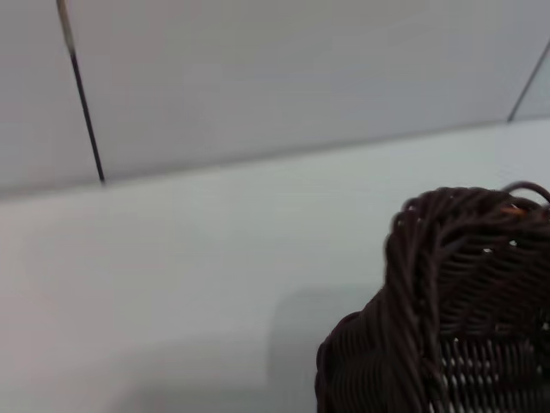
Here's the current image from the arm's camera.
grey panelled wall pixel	(259, 77)
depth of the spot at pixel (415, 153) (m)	0.607
